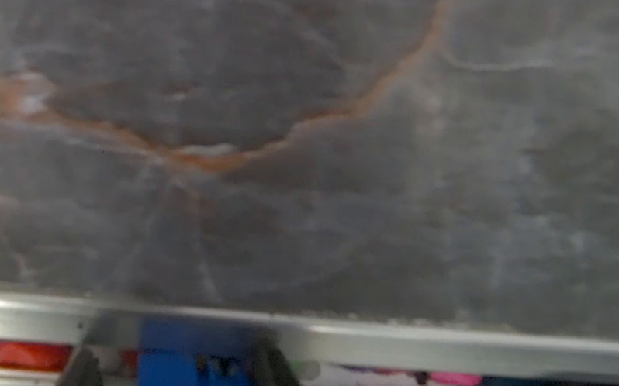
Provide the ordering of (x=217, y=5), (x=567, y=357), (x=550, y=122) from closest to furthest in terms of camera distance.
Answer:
1. (x=217, y=5)
2. (x=550, y=122)
3. (x=567, y=357)

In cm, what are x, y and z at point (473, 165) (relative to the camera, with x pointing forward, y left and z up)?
(8.4, -2.2, 0.4)

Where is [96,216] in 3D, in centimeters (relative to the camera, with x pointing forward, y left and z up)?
(7.4, 3.1, -0.4)

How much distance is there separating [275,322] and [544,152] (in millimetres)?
47

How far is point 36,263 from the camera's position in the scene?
77 millimetres

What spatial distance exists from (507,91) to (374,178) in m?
0.020

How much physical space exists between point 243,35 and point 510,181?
0.148 feet

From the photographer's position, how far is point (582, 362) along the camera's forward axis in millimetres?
113

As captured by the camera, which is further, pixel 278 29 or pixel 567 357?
pixel 567 357

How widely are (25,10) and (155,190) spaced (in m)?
0.030

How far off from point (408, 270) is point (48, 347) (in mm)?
62

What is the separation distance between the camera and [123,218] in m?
0.076

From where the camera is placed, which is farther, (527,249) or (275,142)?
(527,249)

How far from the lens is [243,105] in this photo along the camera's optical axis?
7.0 centimetres

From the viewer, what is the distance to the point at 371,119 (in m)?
0.076

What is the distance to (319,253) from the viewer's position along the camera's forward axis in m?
0.087

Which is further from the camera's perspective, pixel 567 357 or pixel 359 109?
pixel 567 357

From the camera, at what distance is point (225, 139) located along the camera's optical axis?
72 millimetres

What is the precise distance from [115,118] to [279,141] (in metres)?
0.023

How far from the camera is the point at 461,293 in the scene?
9.7 cm

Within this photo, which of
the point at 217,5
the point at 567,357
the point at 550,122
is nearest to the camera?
the point at 217,5

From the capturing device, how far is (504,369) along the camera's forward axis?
11.1 cm

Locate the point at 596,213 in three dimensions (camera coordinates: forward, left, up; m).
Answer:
(0.094, -0.041, -0.002)
